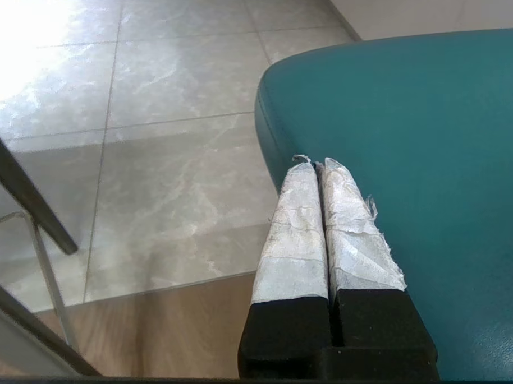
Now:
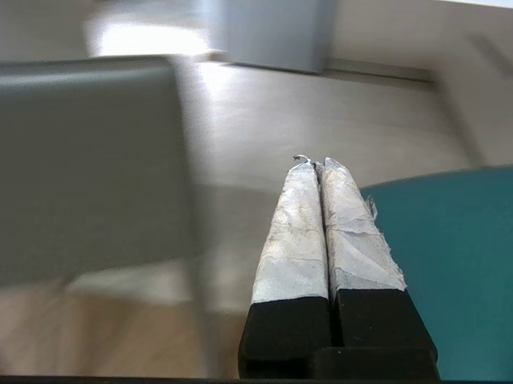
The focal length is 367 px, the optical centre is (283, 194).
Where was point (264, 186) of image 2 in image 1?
[132, 134]
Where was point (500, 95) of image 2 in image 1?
out of view
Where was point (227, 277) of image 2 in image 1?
[111, 254]
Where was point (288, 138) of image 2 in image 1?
[149, 70]
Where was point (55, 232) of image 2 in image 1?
out of view
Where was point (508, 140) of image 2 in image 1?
[387, 16]
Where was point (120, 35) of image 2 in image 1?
out of view
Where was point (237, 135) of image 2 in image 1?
[83, 82]
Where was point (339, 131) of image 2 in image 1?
[208, 50]
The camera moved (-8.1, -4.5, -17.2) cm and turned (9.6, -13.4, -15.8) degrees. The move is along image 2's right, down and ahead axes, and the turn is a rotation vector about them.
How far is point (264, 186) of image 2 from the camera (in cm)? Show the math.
In image 1: (132, 134)
Lens distortion: small
With the camera's turn undone = (132, 134) rotated by (-9.6, 13.4, 15.8) degrees = (238, 173)
Disparity in x = 238 - 264 = -26 px
Pixels from centre = 238 - 283 = -45 px
Depth = (focal length · move right - pixels from centre · move ahead) / disparity = (367 · (-8.1) - (-45) · (-17.2)) / (-26) = (-2972.7 - 774) / (-26) = -3746.7 / (-26) = 144.1 cm
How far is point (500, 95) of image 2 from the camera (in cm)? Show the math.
In image 1: out of view, so can't triangulate
Depth ≈ 139.2 cm
